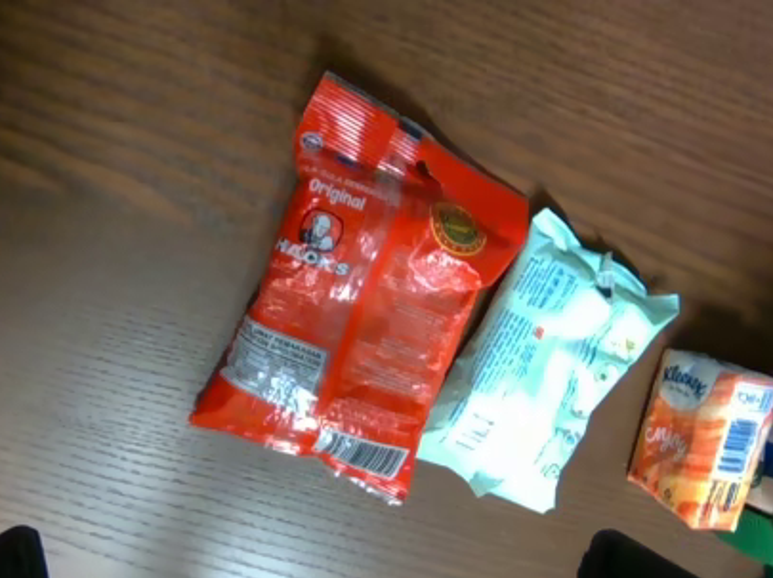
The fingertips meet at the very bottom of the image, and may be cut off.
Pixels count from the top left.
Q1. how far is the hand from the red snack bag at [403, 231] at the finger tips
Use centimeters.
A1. 18.8 centimeters

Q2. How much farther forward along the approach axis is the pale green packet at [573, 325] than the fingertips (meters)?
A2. 0.188 meters

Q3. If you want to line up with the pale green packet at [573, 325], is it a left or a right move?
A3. right

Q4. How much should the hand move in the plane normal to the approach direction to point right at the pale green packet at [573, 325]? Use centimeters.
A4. right: 12.2 centimeters, down: 4.5 centimeters

